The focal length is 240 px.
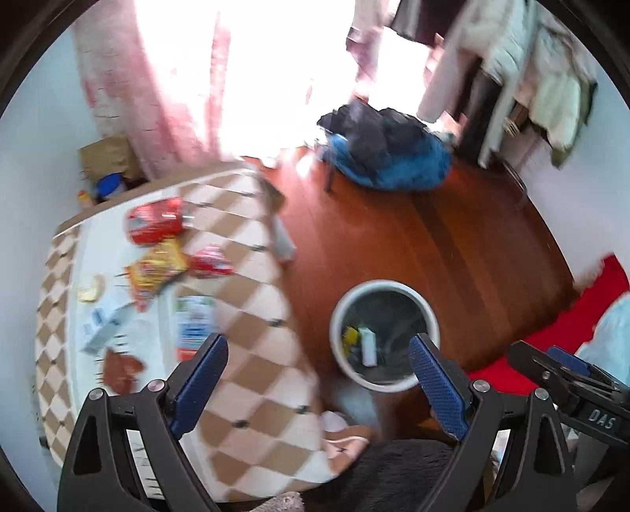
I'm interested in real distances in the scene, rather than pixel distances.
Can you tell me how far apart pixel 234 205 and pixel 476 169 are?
5.486 feet

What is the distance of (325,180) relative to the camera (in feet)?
3.488

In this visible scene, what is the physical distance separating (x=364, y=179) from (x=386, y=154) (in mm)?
150

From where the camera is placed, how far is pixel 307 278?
2.731ft

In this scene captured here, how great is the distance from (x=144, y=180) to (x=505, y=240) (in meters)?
1.937

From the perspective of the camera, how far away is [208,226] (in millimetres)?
373

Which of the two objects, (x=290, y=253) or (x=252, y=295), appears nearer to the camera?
(x=252, y=295)

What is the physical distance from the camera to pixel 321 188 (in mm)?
1038

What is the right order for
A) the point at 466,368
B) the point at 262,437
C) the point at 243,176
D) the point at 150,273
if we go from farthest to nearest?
1. the point at 466,368
2. the point at 243,176
3. the point at 150,273
4. the point at 262,437

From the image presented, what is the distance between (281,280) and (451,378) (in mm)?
306

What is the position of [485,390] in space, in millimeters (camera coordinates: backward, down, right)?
(-62, 45, 61)

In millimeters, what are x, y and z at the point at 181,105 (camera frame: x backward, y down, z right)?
(-637, -591, -495)

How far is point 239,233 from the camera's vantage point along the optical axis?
0.372m

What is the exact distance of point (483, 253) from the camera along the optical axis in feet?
3.201

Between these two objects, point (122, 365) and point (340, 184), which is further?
point (340, 184)

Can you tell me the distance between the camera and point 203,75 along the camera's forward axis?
57.2 cm

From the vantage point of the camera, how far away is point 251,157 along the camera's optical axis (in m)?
1.083

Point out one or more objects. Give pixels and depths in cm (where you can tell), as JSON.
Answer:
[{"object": "small red packet", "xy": [211, 263], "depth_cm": 32.1}, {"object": "brown scrap", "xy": [120, 368], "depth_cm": 24.5}, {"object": "blue-and-white carton", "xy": [193, 327], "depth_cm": 27.2}, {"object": "white round bin", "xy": [429, 311], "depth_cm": 51.4}, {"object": "red wrapper", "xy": [156, 221], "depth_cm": 30.9}, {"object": "cardboard box", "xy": [110, 156]}]
